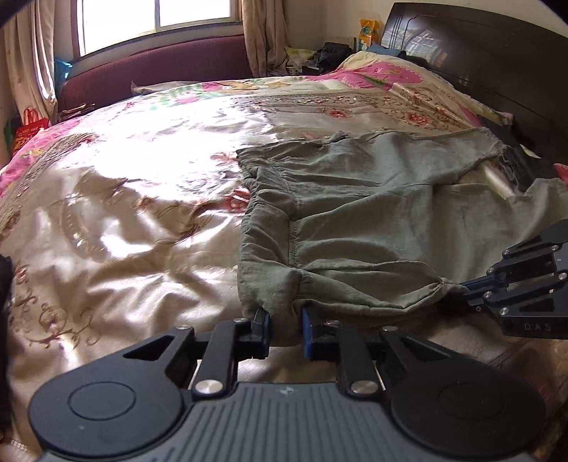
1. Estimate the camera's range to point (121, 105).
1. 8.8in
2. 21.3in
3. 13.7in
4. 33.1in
4.
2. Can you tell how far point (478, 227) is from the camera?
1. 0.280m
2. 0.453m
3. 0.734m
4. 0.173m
1.
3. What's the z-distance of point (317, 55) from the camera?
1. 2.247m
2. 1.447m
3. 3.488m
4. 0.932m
2.
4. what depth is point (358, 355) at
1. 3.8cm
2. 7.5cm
2.
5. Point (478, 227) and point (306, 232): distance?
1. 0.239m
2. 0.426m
1.
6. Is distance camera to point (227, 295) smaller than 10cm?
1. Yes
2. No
2.
